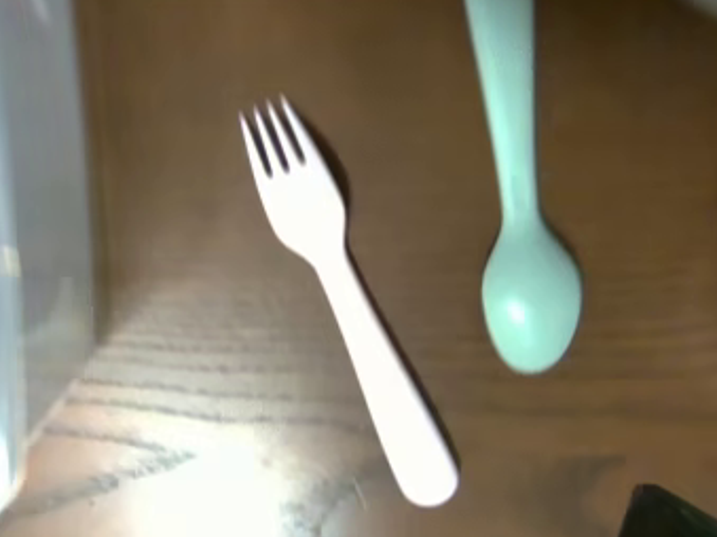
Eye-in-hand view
Measure the straight-line distance from the spot at [170, 132] to the spot at [489, 142]. In inches, please.
Answer:
approx. 4.4 in
how about the spot at [540, 56], is it farther than 20 in from the camera
(Y/N)
Answer:
N
How far is the spot at [51, 269] from me, looking through this camera? In inches, please.
Answer:
approx. 9.6 in
is the camera less than 6.3 in away from the spot at [400, 328]
(Y/N)
Answer:
N
Find the distance between the spot at [481, 239] and the spot at [400, 328]. In inches, please.
Answer:
approx. 1.7 in
Camera-to-spot at [170, 132] range? In inches, please.
Answer:
approx. 9.3 in
